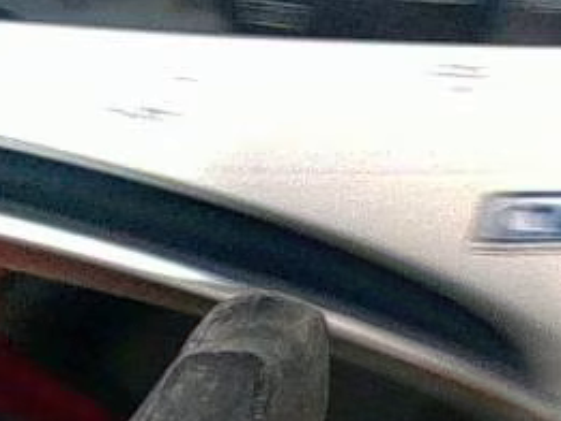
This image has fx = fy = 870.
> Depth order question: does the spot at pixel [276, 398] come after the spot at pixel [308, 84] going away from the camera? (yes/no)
no
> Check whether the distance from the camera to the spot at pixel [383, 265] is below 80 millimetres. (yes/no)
no
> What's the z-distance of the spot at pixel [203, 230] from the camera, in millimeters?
190 millimetres
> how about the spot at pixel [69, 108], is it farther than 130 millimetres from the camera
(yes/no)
yes
